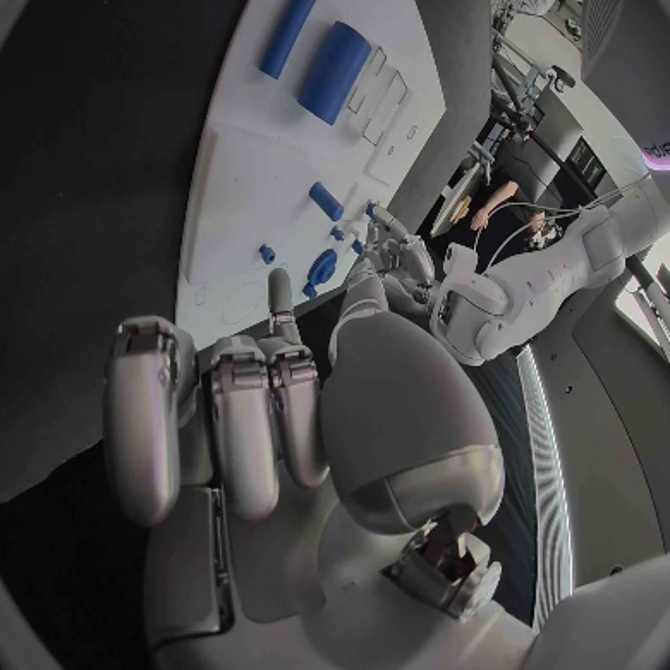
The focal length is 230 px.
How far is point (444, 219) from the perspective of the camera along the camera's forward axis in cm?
161.4

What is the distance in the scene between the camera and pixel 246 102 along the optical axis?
11.8 cm

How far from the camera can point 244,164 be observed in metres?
0.142

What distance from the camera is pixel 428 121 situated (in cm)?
29.0

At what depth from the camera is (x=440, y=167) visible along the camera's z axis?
1.691ft

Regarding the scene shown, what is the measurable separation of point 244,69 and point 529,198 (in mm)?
1857

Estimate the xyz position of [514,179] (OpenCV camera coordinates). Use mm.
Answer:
(1283, -864, 1198)

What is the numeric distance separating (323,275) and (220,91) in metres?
0.265

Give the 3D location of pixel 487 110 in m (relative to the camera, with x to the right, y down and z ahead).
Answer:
(0.463, -0.536, 0.476)

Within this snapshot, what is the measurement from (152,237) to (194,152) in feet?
0.206

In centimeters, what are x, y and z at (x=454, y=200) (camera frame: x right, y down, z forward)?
(92.5, -82.3, 152.3)

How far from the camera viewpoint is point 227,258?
0.189m

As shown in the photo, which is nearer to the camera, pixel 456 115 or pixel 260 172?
pixel 260 172

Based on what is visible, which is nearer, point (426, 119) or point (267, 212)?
point (267, 212)

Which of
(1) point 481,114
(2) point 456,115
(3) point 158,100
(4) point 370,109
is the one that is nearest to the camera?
(3) point 158,100

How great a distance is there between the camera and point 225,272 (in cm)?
19.6

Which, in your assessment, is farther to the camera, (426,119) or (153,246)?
(426,119)

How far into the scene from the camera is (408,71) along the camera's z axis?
0.177 meters

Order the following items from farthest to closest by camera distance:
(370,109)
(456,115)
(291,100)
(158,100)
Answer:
(456,115) → (370,109) → (291,100) → (158,100)

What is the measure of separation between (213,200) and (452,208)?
194.4cm

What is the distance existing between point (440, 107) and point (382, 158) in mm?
155

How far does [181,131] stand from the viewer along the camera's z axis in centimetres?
11.0

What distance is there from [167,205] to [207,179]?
4.0 cm
